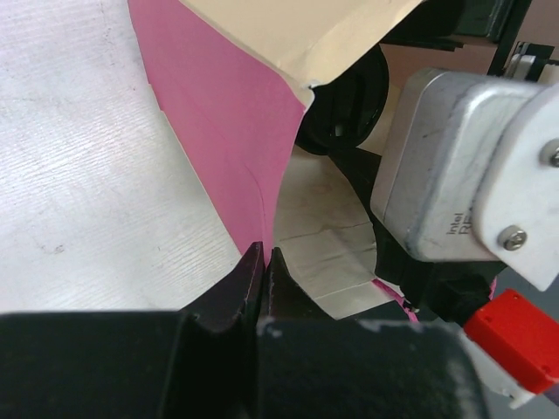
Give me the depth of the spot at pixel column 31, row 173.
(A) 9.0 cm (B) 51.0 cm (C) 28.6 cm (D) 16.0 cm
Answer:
(C)
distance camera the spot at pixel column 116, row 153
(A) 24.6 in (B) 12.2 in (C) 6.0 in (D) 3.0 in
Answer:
(B)
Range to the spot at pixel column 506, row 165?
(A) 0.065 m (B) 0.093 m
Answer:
(A)
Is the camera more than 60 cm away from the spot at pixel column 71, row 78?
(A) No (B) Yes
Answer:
(A)
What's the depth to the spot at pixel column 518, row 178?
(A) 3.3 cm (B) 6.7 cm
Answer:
(B)
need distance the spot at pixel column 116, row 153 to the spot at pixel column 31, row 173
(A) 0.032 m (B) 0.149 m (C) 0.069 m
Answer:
(C)
